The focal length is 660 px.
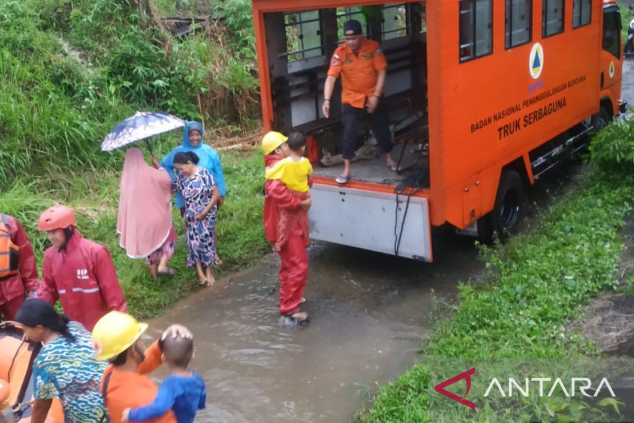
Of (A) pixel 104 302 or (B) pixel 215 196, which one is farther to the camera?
(B) pixel 215 196

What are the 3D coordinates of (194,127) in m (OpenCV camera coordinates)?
(-1.08, -0.74, 5.80)

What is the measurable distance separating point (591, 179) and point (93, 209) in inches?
221

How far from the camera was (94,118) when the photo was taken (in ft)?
28.9

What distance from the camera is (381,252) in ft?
19.8

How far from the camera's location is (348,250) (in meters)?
6.90

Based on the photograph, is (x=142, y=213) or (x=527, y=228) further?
(x=527, y=228)

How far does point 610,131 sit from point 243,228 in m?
4.06

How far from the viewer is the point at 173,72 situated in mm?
10125

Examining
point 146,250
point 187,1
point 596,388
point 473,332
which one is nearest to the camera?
point 596,388

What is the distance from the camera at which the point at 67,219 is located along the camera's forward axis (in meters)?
3.75

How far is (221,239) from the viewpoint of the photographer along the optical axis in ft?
23.0

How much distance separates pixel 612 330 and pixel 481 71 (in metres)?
2.36

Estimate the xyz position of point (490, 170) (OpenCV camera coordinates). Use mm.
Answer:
(1570, -372, 5977)

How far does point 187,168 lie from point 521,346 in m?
3.01

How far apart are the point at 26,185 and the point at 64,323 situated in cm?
523

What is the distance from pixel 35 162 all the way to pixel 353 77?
4195 millimetres

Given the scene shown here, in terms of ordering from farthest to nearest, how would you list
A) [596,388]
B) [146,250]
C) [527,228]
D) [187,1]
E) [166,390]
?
[187,1] → [527,228] → [146,250] → [596,388] → [166,390]

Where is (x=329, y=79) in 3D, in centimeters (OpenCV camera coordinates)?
(12, -125, 621)

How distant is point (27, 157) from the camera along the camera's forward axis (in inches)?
307

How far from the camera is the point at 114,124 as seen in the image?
884cm

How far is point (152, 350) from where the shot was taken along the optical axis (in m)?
2.99

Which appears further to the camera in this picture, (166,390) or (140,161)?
(140,161)
